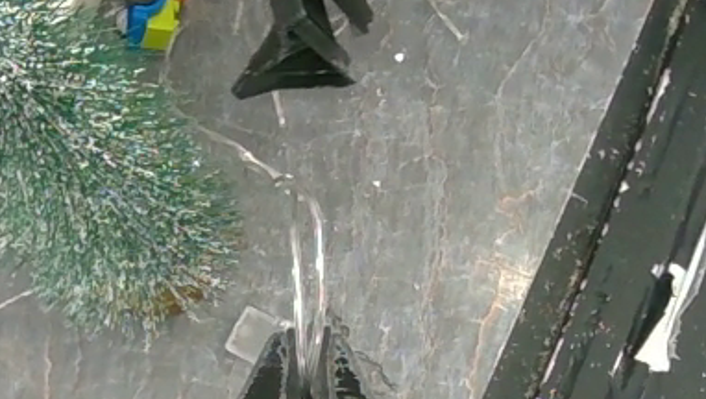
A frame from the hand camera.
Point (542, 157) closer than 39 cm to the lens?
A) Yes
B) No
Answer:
B) No
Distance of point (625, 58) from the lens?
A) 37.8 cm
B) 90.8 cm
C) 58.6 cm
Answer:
C) 58.6 cm
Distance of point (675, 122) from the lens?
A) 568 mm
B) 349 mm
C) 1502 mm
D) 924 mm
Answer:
A) 568 mm
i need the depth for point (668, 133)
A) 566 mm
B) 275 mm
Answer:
A) 566 mm
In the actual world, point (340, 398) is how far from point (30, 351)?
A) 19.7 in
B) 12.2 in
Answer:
A) 19.7 in
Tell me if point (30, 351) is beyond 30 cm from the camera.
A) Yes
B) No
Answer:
A) Yes
